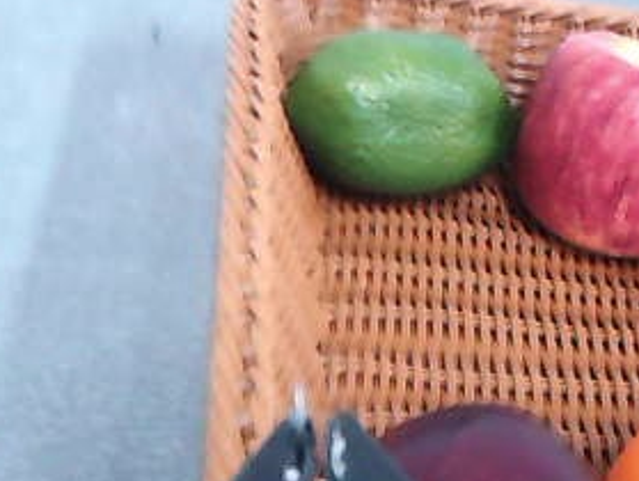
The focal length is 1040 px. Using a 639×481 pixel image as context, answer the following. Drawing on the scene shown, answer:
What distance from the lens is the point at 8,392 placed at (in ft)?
0.97

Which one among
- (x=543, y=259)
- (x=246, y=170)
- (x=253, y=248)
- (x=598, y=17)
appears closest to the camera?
(x=253, y=248)

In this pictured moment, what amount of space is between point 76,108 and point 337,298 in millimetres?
142

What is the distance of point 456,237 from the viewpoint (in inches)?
14.50

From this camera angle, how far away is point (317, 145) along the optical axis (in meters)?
0.35

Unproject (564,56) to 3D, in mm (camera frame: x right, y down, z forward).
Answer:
(82, -62, 345)

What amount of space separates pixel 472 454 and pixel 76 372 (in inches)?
5.33

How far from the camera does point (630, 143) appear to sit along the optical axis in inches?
12.86

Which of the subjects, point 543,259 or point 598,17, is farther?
point 598,17

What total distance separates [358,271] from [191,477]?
0.300 ft

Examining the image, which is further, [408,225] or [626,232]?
[408,225]

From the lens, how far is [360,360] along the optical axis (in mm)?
313

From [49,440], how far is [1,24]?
0.22 metres

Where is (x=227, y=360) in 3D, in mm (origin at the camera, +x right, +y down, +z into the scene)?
(-21, 27, 236)

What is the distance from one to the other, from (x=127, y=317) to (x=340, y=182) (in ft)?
0.28

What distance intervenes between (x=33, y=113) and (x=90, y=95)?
0.082ft

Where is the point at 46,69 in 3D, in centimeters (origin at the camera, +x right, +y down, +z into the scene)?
(-11.0, -6.9, 42.0)

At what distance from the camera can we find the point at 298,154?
0.35 meters

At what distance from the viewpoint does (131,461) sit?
28.6 cm

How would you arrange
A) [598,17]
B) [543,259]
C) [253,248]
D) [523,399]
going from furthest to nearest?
[598,17] → [543,259] → [523,399] → [253,248]

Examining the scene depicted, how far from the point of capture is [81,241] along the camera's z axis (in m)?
0.35

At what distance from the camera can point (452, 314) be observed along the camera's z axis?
0.34m

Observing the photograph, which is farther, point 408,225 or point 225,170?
point 408,225
